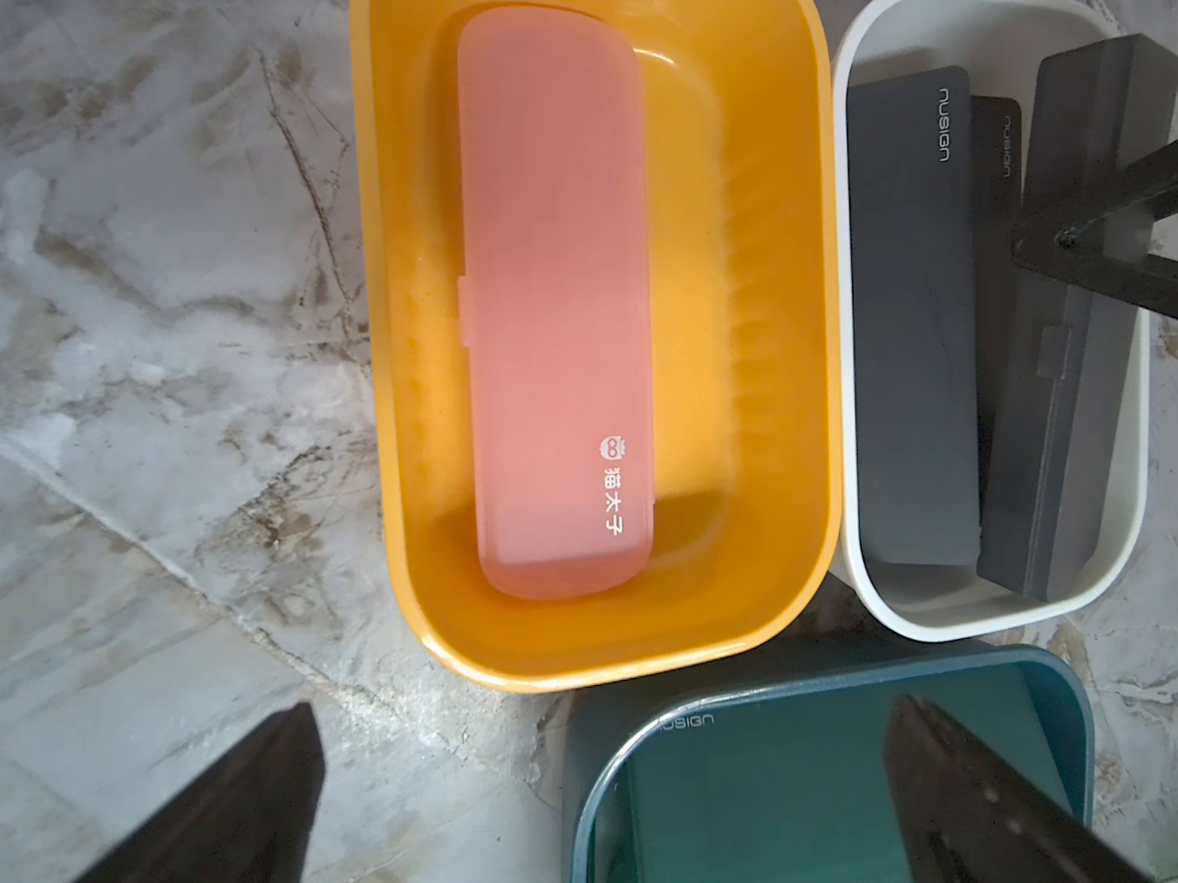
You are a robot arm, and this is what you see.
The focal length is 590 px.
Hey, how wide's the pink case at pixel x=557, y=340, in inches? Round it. 3 inches.
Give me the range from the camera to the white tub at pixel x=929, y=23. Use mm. 240 millimeters.
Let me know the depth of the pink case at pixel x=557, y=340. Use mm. 231 millimeters.
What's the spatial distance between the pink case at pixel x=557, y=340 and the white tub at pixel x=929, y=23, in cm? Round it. 20 centimeters.
